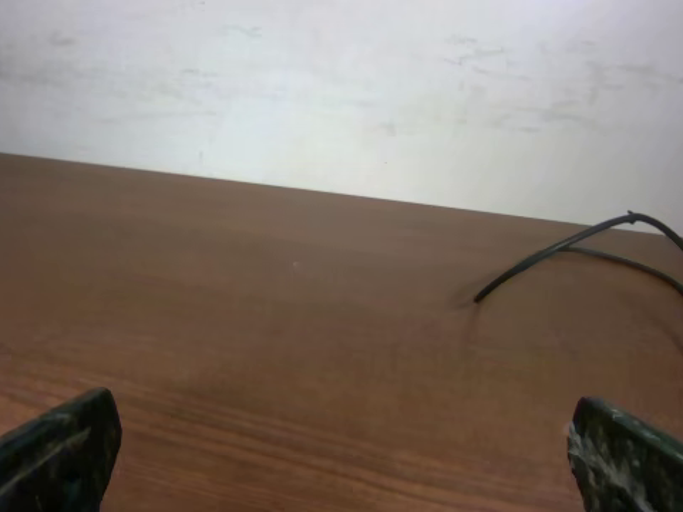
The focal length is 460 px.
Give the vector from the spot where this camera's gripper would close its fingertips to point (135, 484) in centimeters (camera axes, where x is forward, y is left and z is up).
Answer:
(16.7, 11.8, -9.5)

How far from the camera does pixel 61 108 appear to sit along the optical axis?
26.62 inches

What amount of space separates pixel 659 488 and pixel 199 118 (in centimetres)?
65.7

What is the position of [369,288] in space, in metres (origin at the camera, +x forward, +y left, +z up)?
(0.446, -0.027, -0.031)

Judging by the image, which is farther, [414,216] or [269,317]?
[414,216]

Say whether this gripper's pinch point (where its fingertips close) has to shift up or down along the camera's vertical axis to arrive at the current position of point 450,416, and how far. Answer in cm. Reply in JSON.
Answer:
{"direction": "down", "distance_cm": 7.5}

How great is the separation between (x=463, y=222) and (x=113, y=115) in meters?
0.513

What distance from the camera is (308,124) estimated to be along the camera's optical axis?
1.990 ft

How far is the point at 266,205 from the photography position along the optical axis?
1.979 ft

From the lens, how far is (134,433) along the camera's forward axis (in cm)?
29.2

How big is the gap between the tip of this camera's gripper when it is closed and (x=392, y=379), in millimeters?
256

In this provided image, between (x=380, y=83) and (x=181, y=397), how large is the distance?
42.3 centimetres

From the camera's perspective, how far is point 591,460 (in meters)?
0.087

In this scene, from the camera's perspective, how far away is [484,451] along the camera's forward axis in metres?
0.289

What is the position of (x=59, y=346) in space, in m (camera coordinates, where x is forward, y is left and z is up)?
(0.358, 0.218, -0.070)

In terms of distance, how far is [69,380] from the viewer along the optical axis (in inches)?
12.91

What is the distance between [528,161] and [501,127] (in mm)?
56

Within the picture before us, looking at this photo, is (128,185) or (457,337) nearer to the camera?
(457,337)

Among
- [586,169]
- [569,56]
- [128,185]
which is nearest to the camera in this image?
[569,56]

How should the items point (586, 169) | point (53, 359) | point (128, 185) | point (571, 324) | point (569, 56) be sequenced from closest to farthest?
point (53, 359) < point (571, 324) < point (569, 56) < point (586, 169) < point (128, 185)

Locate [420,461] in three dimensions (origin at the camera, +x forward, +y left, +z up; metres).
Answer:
(0.281, -0.049, -0.126)

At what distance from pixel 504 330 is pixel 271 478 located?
23.1 cm

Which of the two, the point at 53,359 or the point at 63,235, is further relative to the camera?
the point at 63,235

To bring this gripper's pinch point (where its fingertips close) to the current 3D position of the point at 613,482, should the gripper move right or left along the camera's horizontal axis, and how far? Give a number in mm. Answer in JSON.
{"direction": "right", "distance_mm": 47}

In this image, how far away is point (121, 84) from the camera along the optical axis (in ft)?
2.088

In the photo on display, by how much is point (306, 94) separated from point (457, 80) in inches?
7.38

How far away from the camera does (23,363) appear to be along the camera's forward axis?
340mm
